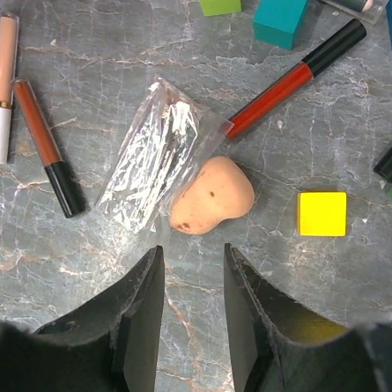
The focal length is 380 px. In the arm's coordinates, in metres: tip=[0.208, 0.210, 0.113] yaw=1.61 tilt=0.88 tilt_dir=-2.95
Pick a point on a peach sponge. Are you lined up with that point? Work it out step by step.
Peach sponge: pixel (212, 196)
Where the gripper would land if lowered straight down: (224, 234)
Offset right in the image ≈ -0.002 m
Offset up in the image ≈ 0.025 m
Image right, in the arm's axes = (cos(yaw), sin(yaw)) = (cos(1.61), sin(1.61)) = (-0.039, 0.999)
Image up, in the arm's axes = (-sin(yaw), cos(yaw)) = (-0.999, -0.039)
Move = offset right × image right + offset up × image up = -0.002 × (-0.039, 0.999) + 0.025 × (-0.999, -0.039) = (-0.025, -0.003) m
Goal = tip + move = (0.208, 0.210) + (-0.025, -0.003) = (0.183, 0.207) m
Distance to move = √((-0.025)² + (-0.003)²) = 0.025 m
Lined up (within 0.02 m)? 0.025 ≥ 0.02, so no
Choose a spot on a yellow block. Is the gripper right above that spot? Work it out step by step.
Yellow block: pixel (321, 214)
Where the gripper would land if lowered straight down: (224, 234)
Offset right in the image ≈ 0.059 m
Offset up in the image ≈ 0.015 m
Image right, in the arm's axes = (cos(yaw), sin(yaw)) = (cos(1.61), sin(1.61)) = (-0.039, 0.999)
Image up, in the arm's axes = (-sin(yaw), cos(yaw)) = (-0.999, -0.039)
Move = offset right × image right + offset up × image up = 0.059 × (-0.039, 0.999) + 0.015 × (-0.999, -0.039) = (-0.017, 0.058) m
Goal = tip + move = (0.208, 0.210) + (-0.017, 0.058) = (0.191, 0.268) m
Distance to move = √((-0.017)² + 0.058²) = 0.060 m
Lined up (within 0.02 m)? 0.060 ≥ 0.02, so no
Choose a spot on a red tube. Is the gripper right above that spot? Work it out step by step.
Red tube: pixel (292, 78)
Where the gripper would land if lowered straight down: (224, 234)
Offset right in the image ≈ 0.043 m
Offset up in the image ≈ 0.095 m
Image right, in the arm's axes = (cos(yaw), sin(yaw)) = (cos(1.61), sin(1.61)) = (-0.039, 0.999)
Image up, in the arm's axes = (-sin(yaw), cos(yaw)) = (-0.999, -0.039)
Move = offset right × image right + offset up × image up = 0.043 × (-0.039, 0.999) + 0.095 × (-0.999, -0.039) = (-0.097, 0.039) m
Goal = tip + move = (0.208, 0.210) + (-0.097, 0.039) = (0.111, 0.249) m
Distance to move = √((-0.097)² + 0.039²) = 0.105 m
Lined up (within 0.02 m)? 0.105 ≥ 0.02, so no
